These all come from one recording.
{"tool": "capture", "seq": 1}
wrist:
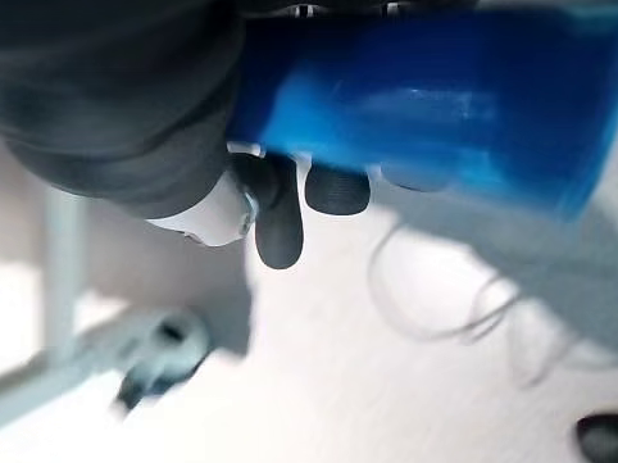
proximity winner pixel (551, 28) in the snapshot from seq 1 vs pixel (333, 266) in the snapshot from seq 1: pixel (551, 28) in the snapshot from seq 1
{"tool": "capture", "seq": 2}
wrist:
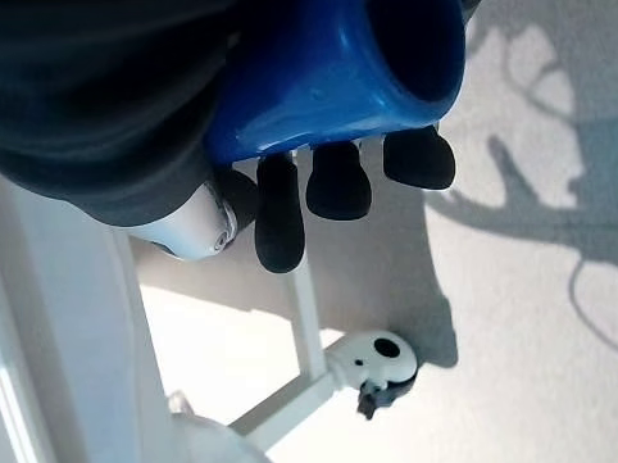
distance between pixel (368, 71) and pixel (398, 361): 23 in
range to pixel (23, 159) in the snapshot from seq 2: 2 in
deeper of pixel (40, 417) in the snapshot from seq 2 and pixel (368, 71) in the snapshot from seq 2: pixel (40, 417) in the snapshot from seq 2
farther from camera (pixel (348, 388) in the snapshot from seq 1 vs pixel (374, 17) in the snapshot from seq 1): pixel (348, 388) in the snapshot from seq 1
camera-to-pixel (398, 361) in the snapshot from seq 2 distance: 24 in
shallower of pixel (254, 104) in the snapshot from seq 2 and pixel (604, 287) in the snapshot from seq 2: pixel (254, 104) in the snapshot from seq 2
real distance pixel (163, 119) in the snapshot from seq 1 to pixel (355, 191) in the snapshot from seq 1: 3 in
